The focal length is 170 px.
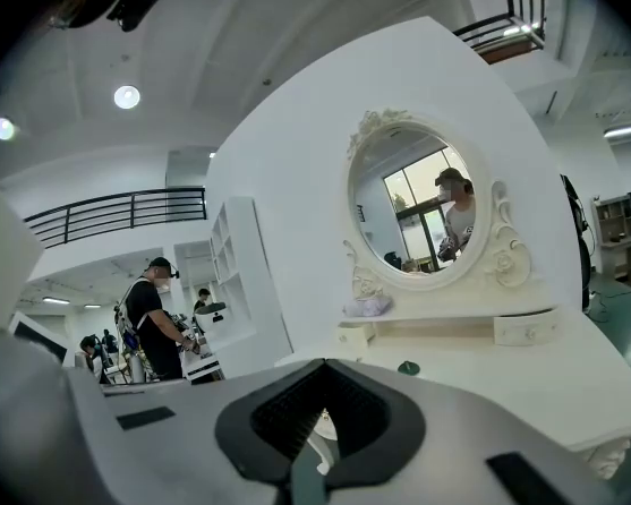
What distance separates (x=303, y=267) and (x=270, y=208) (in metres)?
0.548

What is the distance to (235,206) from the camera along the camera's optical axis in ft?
4.494

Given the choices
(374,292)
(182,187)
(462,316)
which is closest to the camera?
(462,316)

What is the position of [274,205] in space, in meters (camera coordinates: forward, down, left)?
(1.227, -0.342, 0.295)

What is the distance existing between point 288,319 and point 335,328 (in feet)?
2.593

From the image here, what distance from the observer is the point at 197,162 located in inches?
148.32

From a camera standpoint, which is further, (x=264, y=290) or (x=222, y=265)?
(x=222, y=265)

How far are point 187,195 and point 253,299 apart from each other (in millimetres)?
3326

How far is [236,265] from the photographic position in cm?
127.3

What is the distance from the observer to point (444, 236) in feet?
1.573

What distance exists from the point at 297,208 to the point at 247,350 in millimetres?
1062

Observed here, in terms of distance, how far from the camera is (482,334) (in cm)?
31.9

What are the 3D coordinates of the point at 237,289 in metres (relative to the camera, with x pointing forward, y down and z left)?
(1.637, 0.357, 0.794)

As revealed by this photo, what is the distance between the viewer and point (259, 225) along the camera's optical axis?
143.9 cm

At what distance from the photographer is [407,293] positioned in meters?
0.567

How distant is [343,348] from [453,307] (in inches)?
15.70

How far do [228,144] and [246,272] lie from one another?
179.2 cm

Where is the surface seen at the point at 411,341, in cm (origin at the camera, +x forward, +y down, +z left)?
(45.1, 27.8, -30.6)

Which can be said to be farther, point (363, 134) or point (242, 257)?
point (242, 257)

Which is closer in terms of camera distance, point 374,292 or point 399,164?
point 399,164

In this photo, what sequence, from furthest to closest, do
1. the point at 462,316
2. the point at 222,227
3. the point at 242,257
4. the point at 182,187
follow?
the point at 182,187 > the point at 222,227 > the point at 242,257 > the point at 462,316

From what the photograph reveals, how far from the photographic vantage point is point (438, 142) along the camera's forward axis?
446mm

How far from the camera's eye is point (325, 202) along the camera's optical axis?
2.822ft
